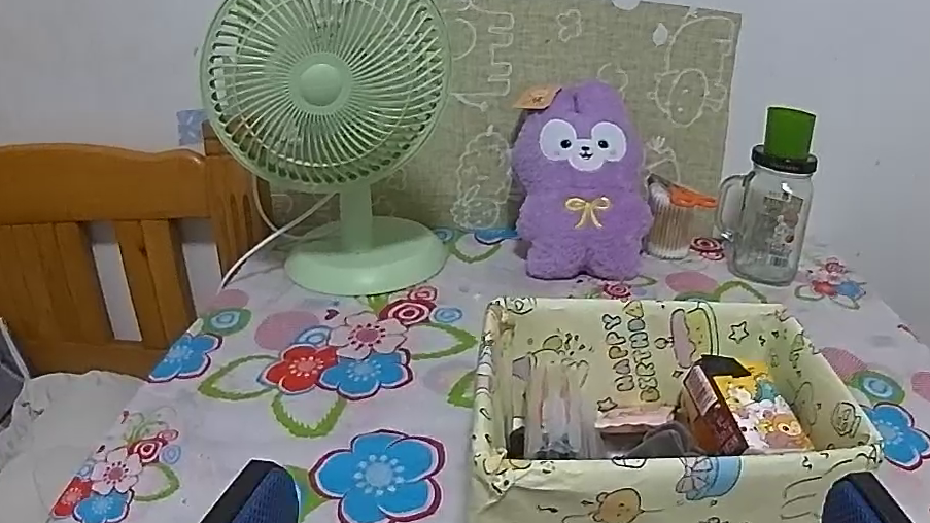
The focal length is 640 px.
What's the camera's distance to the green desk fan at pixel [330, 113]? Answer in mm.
475
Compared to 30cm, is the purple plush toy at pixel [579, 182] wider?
no
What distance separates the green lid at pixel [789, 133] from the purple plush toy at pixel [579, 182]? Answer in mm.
223
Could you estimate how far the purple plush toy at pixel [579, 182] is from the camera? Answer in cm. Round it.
63
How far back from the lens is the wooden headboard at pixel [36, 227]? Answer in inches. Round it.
27
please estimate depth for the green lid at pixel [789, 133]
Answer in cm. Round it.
61
